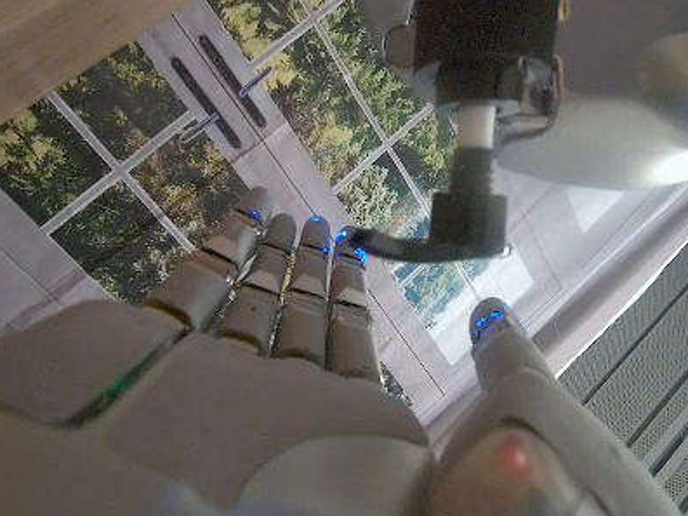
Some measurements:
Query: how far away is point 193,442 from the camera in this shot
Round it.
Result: about 6 cm
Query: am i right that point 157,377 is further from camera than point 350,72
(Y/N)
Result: N
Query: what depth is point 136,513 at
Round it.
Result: about 5 cm
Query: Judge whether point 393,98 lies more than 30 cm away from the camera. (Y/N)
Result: Y
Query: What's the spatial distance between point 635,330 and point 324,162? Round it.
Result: about 151 cm
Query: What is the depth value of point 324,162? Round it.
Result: about 60 cm
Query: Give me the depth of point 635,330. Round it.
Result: about 147 cm
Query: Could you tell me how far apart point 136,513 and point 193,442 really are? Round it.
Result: about 1 cm
